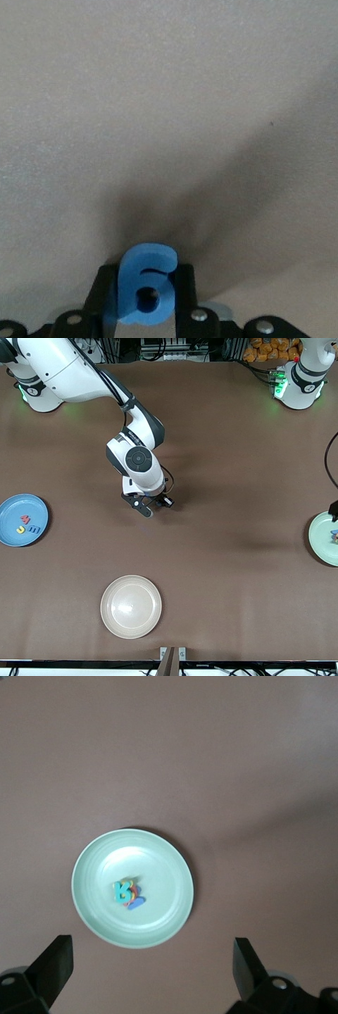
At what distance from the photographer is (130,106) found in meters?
0.143

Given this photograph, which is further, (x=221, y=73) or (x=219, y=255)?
(x=219, y=255)

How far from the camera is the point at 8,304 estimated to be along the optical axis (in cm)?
17.1

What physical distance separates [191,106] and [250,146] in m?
0.027

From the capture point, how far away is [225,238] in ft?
0.512

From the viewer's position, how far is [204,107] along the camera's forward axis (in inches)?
5.57

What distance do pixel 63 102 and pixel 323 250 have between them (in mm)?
118

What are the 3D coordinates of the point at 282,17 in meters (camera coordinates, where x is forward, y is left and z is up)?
(0.131, -0.040, 0.053)

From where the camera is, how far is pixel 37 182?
0.154 m

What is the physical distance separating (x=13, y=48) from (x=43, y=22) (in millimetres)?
15

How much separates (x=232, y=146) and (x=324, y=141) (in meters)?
0.034

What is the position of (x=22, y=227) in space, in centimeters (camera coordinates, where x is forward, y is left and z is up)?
(16.0, 6.1, -2.4)

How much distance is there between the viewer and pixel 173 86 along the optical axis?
140 millimetres

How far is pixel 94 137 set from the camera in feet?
0.482

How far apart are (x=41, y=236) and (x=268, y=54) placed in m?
0.115

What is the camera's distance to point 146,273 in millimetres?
147

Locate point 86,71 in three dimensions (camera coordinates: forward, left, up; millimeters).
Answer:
(140, 31, 36)

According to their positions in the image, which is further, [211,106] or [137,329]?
[137,329]

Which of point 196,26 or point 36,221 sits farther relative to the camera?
point 36,221

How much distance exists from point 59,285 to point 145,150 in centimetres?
7.1

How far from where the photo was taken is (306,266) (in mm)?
157
